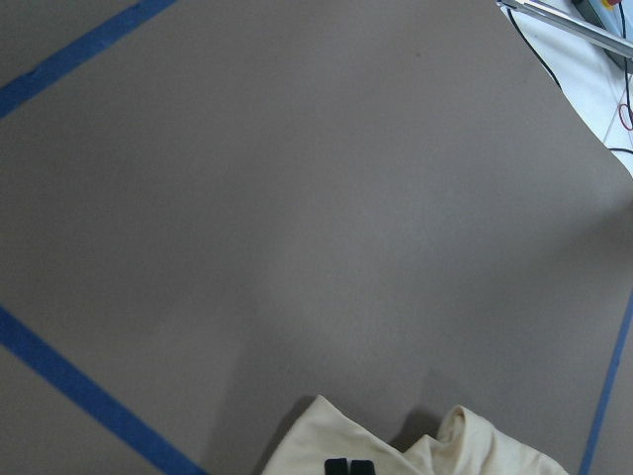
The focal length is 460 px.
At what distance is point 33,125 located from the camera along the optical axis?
19.9 cm

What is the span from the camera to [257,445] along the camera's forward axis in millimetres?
217

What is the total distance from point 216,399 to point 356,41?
233mm

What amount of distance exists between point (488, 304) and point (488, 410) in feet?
0.222

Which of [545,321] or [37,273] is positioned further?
[545,321]

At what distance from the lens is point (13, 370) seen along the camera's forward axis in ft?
0.586

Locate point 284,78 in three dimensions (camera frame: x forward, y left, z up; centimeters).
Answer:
(26.8, 1.9, 9.4)

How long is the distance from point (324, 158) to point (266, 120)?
4.0 centimetres

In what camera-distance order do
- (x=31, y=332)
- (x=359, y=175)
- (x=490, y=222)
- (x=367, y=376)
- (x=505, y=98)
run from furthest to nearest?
(x=505, y=98), (x=490, y=222), (x=359, y=175), (x=367, y=376), (x=31, y=332)

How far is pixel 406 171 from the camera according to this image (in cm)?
29.9

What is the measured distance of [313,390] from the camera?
0.775ft

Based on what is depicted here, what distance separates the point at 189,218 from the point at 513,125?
10.65 inches

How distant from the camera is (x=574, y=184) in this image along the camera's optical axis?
38.7cm

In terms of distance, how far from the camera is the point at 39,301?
18.7 cm

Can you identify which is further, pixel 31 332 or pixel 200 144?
pixel 200 144

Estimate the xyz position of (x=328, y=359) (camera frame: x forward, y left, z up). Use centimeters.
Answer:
(24.4, -0.6, -6.3)

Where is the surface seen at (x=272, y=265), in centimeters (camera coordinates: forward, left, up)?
(24.0, 2.3, -1.3)

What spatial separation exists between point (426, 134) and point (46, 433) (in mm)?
270

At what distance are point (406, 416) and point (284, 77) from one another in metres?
0.206

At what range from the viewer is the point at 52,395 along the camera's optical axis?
7.21 inches

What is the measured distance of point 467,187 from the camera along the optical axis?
324 millimetres

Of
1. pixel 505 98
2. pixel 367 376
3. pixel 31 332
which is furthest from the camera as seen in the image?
pixel 505 98

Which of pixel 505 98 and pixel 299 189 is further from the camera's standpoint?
pixel 505 98
